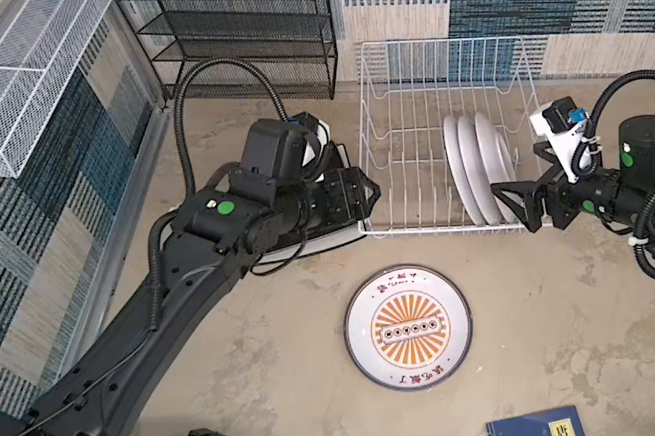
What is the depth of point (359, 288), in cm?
92.2
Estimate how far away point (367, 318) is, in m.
0.895
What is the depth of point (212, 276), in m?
0.495
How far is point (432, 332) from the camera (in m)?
0.883
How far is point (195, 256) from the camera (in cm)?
50.1
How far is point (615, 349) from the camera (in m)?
0.872
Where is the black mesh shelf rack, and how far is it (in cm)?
(218, 14), 111.7 cm
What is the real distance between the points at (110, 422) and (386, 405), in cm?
48.1
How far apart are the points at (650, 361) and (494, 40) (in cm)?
65.1
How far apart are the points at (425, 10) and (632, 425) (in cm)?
78.9
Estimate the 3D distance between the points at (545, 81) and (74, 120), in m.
0.926
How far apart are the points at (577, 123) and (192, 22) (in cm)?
82.6
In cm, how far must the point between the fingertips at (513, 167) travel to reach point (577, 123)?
13.6
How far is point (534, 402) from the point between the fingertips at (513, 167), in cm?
36.1
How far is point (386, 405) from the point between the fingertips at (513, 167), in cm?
39.4
